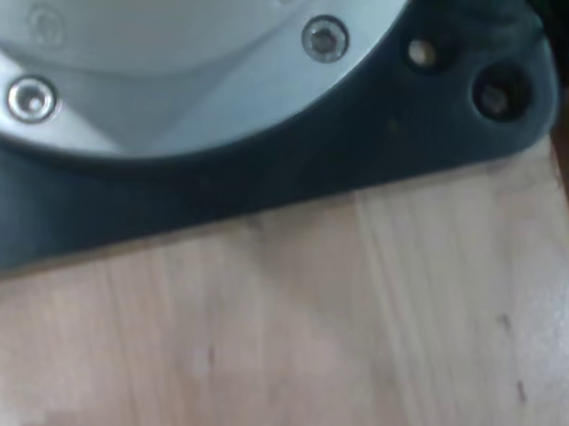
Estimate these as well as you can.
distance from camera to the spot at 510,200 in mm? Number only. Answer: 185
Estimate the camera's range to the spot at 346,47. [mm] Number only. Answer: 160
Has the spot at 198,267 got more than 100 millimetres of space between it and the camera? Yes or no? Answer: Yes.
